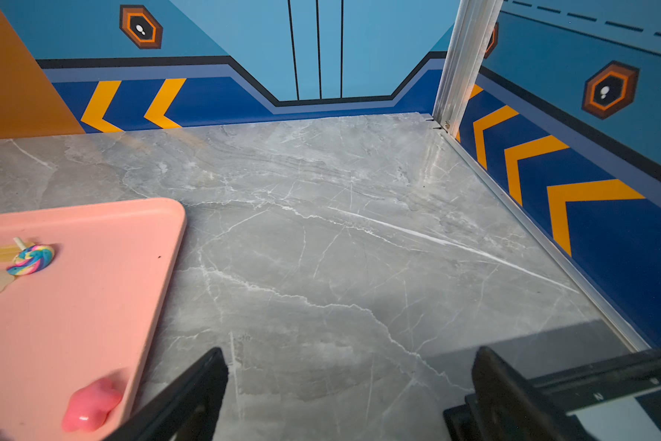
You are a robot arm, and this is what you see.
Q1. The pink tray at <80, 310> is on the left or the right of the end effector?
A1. Left

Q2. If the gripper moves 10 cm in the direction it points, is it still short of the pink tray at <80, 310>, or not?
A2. No

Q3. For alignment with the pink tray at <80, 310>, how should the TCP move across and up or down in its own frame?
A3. Left by 19.4 cm and down by 4.8 cm

